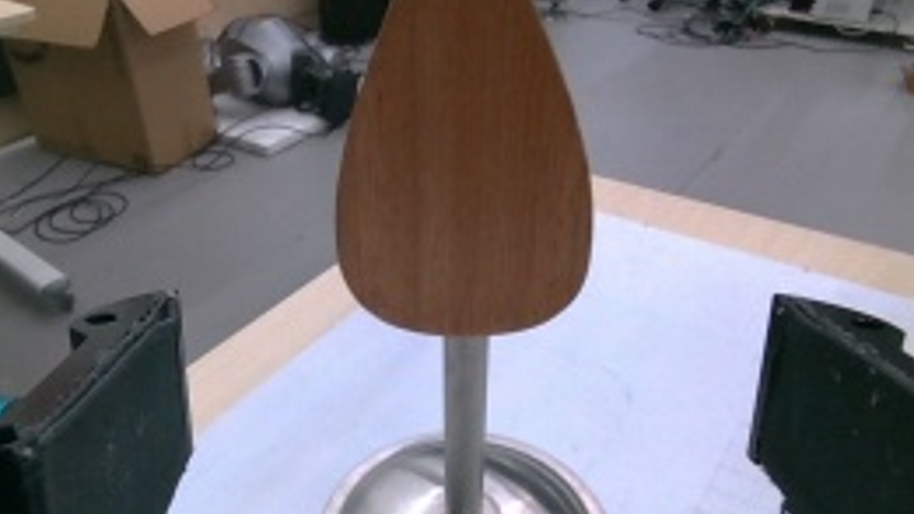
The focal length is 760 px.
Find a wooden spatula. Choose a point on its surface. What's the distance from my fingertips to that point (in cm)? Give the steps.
Where the fingertips would meet: at (460, 350), depth: about 11.4 cm
Wooden spatula: at (464, 187), depth: about 21.6 cm
Ahead = object depth - fingertip depth = 21.6 - 11.4 = 10.2 cm
Right of the fingertips: about 1.0 cm
Down from the fingertips: about -4.0 cm
Total distance = sqrt(ahead^2 + right^2 + down^2) = sqrt(10.2^2 + 1.0^2 + (-4.0)^2) = 11.0 cm
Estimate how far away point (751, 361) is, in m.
0.49
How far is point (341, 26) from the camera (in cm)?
318.0
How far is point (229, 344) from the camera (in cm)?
55.5
